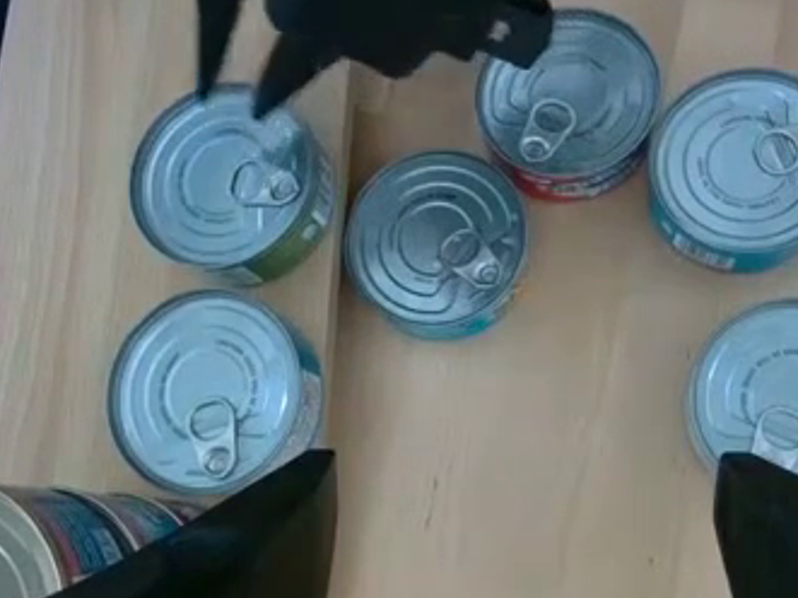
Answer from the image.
Give me the width of the silver-lidded can @ (439, 218), please. (in centimeters) Format: JSON
=> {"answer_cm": 8.4}
How far is it from the silver-lidded can @ (439, 218) over to the silver-lidded tin @ (230, 169)? (in centimeters) Format: JSON
=> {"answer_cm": 9.6}
